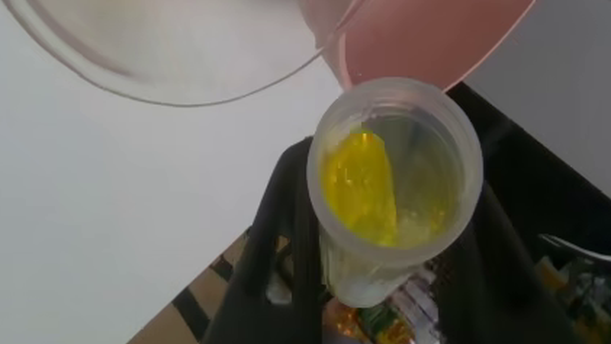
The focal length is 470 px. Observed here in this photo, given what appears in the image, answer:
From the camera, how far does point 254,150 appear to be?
31.3 centimetres

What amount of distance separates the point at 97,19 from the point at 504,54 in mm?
516

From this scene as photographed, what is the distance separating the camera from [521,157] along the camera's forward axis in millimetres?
907

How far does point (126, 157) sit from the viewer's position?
245mm

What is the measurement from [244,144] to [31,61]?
0.456 feet

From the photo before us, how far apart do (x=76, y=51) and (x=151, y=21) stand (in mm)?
32

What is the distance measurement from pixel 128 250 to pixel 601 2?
0.40 m

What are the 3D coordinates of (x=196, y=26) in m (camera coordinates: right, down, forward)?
(-0.048, -0.065, 0.215)

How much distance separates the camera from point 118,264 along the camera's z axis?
0.31 m

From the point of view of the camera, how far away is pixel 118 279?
1.044 ft

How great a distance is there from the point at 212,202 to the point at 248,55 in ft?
0.38

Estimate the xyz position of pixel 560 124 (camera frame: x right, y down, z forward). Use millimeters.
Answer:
(332, -62, 591)

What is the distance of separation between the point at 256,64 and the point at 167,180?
85mm

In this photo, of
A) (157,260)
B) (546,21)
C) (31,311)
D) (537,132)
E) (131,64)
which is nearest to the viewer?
(131,64)

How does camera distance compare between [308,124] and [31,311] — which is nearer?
[31,311]

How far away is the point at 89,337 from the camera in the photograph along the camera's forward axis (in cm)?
34.7

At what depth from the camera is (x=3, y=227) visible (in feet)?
0.74

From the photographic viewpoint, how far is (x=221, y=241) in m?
0.37

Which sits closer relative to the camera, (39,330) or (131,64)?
(131,64)

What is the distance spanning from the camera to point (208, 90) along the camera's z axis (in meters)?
0.25

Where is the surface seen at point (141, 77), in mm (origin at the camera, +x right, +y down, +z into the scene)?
(-73, -42, 216)

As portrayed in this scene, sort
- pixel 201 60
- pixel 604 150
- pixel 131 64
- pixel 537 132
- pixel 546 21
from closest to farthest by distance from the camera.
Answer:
1. pixel 131 64
2. pixel 201 60
3. pixel 546 21
4. pixel 604 150
5. pixel 537 132

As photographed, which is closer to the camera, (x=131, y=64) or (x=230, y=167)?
(x=131, y=64)
